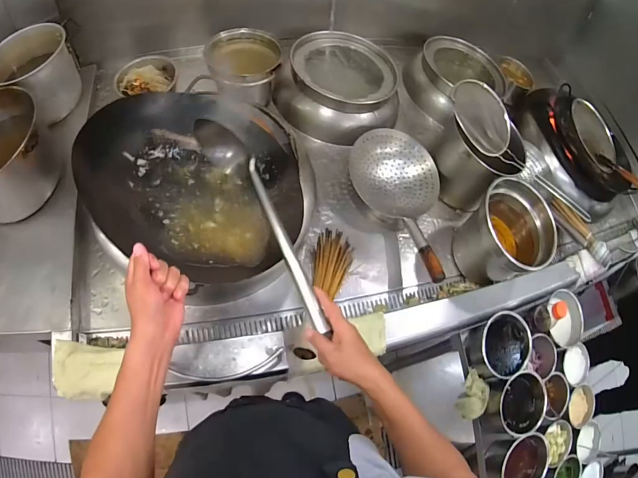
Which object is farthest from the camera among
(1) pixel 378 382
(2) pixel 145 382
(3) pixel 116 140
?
(3) pixel 116 140

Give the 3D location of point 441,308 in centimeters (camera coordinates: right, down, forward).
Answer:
(31.4, 17.2, 91.1)

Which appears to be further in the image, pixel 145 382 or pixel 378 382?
pixel 378 382

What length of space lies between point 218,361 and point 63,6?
3.772 ft

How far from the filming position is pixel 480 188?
3.139 ft

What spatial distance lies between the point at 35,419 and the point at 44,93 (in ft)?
4.701

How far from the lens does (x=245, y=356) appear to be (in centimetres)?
73.4

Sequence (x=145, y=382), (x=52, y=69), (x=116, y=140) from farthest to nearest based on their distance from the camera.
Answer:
(x=52, y=69), (x=116, y=140), (x=145, y=382)

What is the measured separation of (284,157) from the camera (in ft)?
2.640

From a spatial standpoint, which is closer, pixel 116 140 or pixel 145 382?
pixel 145 382

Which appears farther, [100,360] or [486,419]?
[486,419]

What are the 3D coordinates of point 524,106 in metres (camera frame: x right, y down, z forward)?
(0.880, -0.515, 1.336)

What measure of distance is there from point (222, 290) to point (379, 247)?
0.410 metres

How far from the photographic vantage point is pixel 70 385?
2.051ft

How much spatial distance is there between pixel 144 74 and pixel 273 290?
751 mm

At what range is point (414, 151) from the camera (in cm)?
102.9

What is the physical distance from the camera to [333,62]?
41.78 inches

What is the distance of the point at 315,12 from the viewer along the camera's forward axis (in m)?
1.307

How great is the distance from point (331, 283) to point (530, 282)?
2.189 ft

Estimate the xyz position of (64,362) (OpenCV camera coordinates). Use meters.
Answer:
(-0.522, 0.275, 0.640)

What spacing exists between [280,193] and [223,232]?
146mm

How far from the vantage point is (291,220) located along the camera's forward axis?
72.4 cm

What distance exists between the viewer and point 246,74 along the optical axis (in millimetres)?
970
